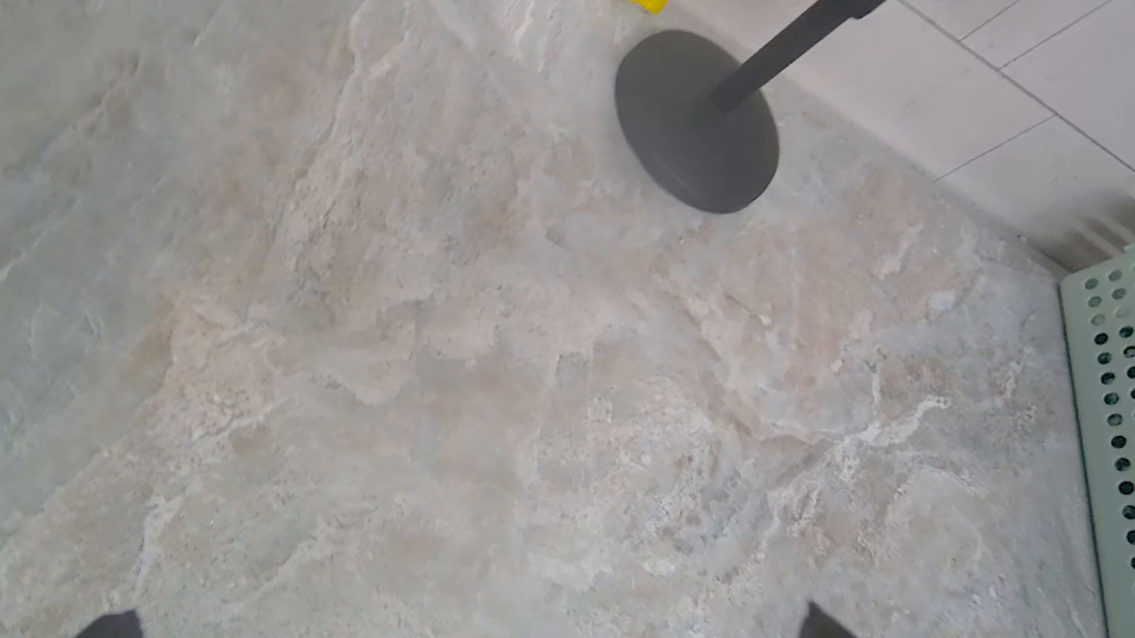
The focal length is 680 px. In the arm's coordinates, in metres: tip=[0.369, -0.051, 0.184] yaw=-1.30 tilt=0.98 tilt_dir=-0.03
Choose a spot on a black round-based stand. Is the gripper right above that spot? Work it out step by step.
Black round-based stand: at (711, 153)
Spot straight below the gripper: (278, 608)
Error right in the image ≈ 0.211 m
Error up in the image ≈ 0.212 m
Image right, in the arm's axes = (cos(yaw), sin(yaw)) = (cos(-1.30), sin(-1.30)) = (0.267, -0.964)
Image up, in the arm's axes = (-sin(yaw), cos(yaw)) = (0.964, 0.267)
Move = error right × image right + error up × image up = 0.211 × (0.267, -0.964) + 0.212 × (0.964, 0.267) = (0.261, -0.147) m
Target = tip + move = (0.369, -0.051) + (0.261, -0.147) = (0.630, -0.198) m
Distance to move = √(0.261² + (-0.147)²) = 0.300 m
Lined up (within 0.02 m)? 0.300 ≥ 0.02, so no
